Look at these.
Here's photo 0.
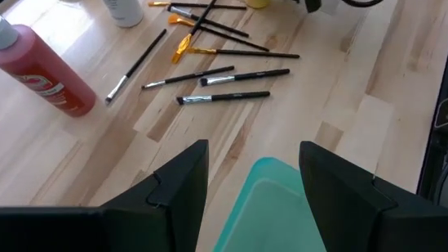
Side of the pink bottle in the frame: left.
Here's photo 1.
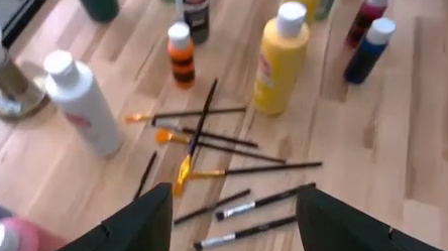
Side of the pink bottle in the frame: left.
